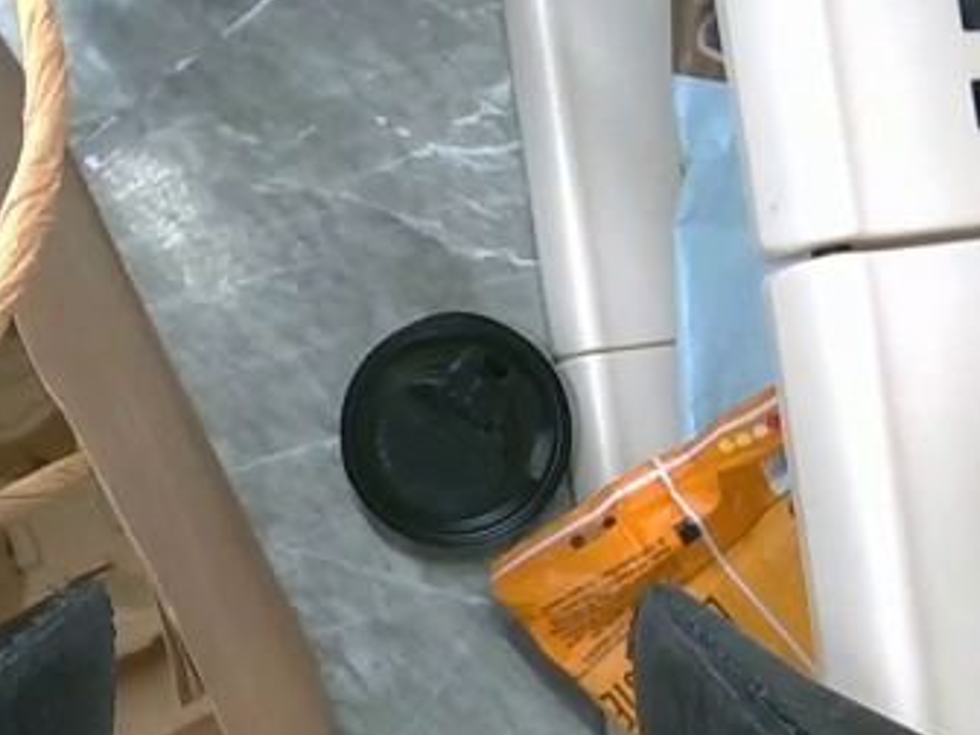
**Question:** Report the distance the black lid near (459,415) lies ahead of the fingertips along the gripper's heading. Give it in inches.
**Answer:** 9.1

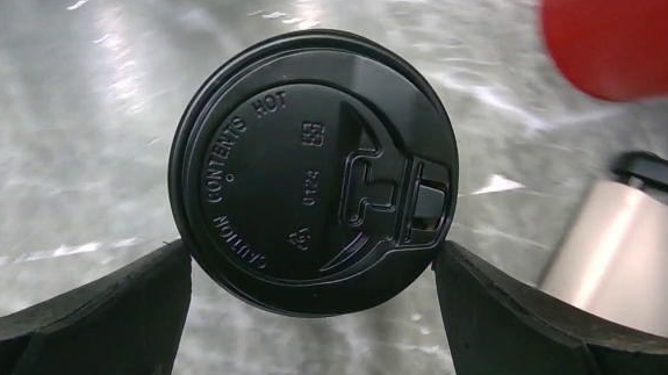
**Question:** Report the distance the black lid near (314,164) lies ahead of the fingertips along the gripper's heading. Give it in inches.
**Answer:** 0.4

